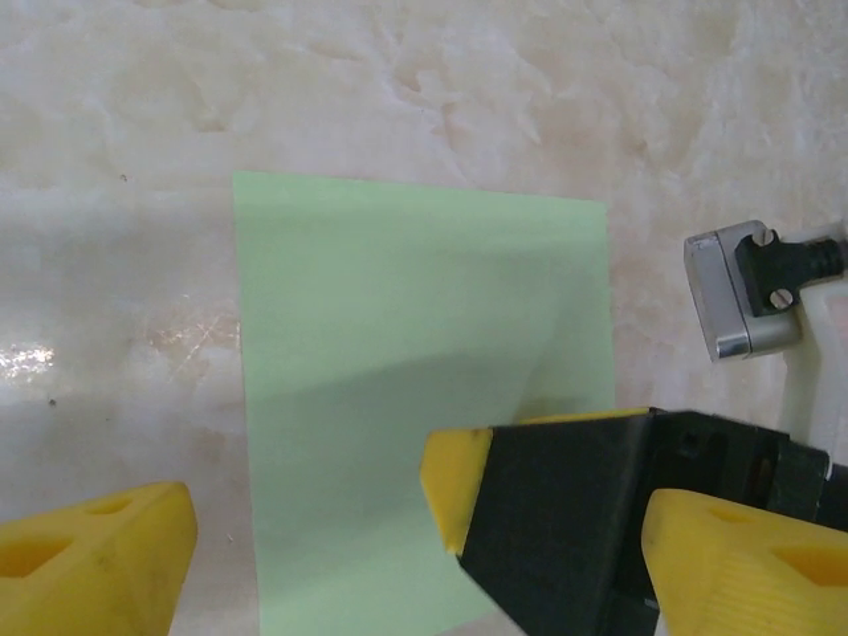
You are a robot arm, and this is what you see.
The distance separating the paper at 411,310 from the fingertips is 13.4 centimeters.
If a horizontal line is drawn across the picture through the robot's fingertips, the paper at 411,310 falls above it.
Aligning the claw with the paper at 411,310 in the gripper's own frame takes 0.3 centimeters left and 2.1 centimeters down.
